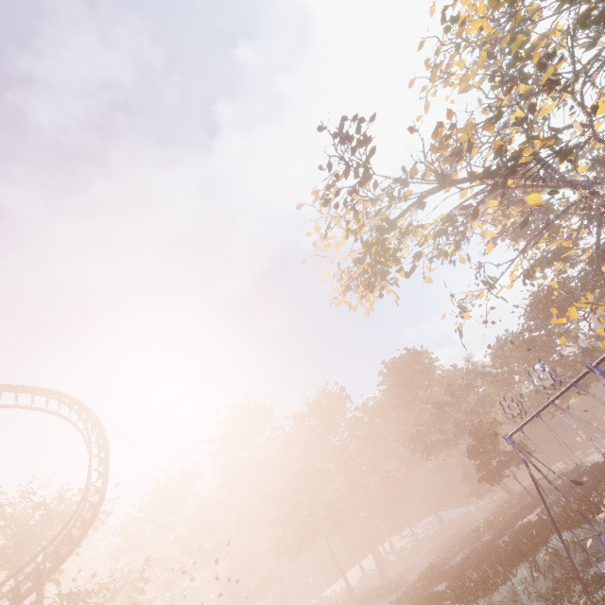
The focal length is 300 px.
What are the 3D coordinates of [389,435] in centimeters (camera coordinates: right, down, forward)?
(2078, 3156, 7188)

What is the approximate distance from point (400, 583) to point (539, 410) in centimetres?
4661

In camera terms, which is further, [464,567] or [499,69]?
[464,567]

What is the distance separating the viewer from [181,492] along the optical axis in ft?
169

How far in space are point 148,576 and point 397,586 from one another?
35.8m

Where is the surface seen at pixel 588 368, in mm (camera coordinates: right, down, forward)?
(10288, 2364, 10883)

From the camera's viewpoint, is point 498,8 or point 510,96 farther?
point 510,96

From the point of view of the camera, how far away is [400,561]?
64688 mm

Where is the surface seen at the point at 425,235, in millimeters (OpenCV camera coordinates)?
(9265, -5005, 22719)

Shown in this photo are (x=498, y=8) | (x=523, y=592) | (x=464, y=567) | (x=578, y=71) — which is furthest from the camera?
(x=464, y=567)

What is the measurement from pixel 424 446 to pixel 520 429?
37.9 m

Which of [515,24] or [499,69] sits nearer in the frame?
[515,24]

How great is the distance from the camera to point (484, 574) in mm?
20516

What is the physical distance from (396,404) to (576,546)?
135 ft

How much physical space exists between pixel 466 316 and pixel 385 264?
7.40m

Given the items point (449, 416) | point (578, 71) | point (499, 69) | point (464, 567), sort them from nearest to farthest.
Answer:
point (578, 71)
point (499, 69)
point (464, 567)
point (449, 416)

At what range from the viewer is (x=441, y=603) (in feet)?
67.7

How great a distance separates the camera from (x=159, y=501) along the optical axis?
50.6m

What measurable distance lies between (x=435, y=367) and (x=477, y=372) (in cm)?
808

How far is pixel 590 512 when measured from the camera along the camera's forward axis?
16641mm

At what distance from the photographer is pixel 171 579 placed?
45.4m

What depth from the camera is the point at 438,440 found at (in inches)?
1877

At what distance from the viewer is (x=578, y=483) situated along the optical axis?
1156 cm
